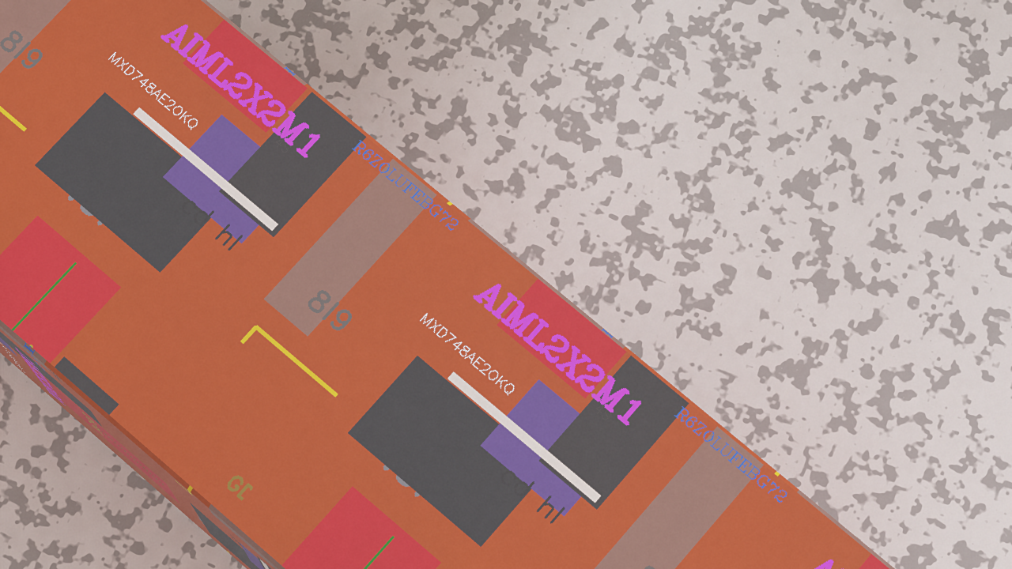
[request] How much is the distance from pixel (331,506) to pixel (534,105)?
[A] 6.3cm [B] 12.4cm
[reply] [B]
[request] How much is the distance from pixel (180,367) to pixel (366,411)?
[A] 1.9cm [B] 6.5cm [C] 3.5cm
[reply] [C]
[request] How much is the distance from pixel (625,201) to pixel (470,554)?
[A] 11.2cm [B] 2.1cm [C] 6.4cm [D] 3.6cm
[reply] [A]
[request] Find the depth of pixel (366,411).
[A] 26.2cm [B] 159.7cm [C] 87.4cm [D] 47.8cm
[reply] [D]
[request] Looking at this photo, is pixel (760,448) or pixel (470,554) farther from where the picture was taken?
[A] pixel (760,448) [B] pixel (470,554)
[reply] [A]
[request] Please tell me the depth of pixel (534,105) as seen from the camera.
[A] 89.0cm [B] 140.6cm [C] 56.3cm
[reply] [C]
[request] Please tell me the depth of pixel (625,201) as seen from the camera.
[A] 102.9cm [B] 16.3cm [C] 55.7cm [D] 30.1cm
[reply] [C]
